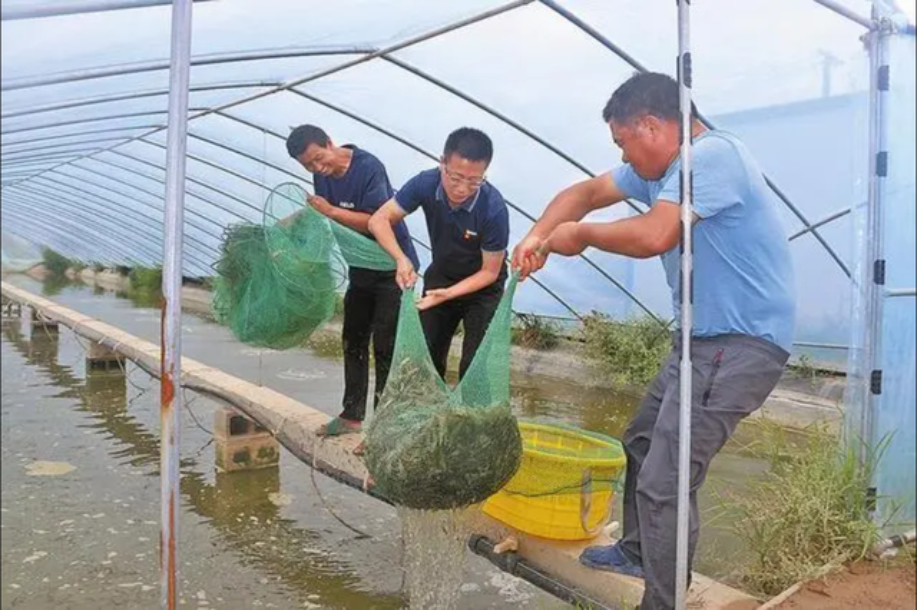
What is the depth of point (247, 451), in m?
4.879
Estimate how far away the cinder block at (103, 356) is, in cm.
772.3
